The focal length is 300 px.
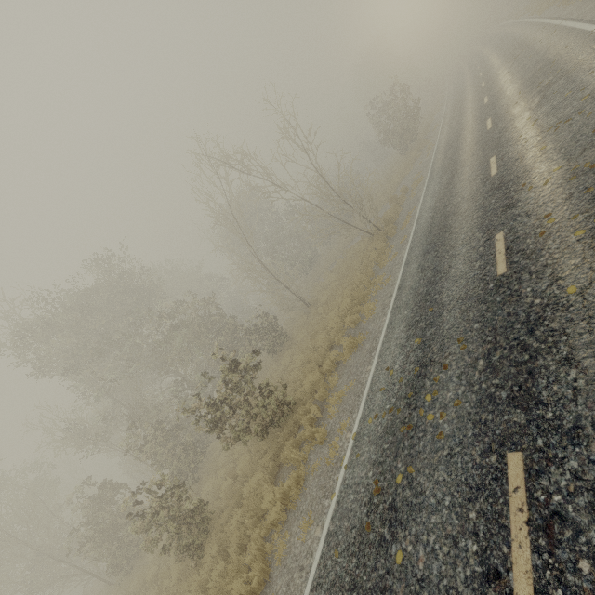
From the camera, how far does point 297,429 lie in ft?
33.1

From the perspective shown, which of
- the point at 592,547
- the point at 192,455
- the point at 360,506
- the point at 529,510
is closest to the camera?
the point at 592,547

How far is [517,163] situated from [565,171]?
7.74 ft

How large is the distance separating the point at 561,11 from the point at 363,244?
15543 mm

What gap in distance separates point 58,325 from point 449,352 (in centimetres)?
2022

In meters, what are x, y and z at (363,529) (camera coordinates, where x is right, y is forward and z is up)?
(1.04, 4.71, -3.67)

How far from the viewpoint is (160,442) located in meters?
15.1

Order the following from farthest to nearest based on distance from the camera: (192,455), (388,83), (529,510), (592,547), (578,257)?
(388,83) > (192,455) > (578,257) > (529,510) > (592,547)

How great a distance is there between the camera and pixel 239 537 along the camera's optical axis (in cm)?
801

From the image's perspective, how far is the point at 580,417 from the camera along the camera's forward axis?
125 inches

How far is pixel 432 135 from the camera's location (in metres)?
25.3

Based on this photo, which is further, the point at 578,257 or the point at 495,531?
the point at 578,257

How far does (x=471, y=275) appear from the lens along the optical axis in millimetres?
6562

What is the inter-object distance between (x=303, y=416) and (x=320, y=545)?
420 cm

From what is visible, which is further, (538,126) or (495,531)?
(538,126)

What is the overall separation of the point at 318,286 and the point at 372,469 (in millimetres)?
17967

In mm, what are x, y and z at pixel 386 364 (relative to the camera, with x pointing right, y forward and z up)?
(2199, 7367, -1669)

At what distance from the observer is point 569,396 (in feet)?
11.1

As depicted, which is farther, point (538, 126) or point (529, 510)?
point (538, 126)

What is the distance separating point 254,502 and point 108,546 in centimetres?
1372

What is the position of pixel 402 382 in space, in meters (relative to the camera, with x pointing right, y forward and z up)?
(2.21, 6.29, -1.80)

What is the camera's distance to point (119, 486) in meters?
16.8
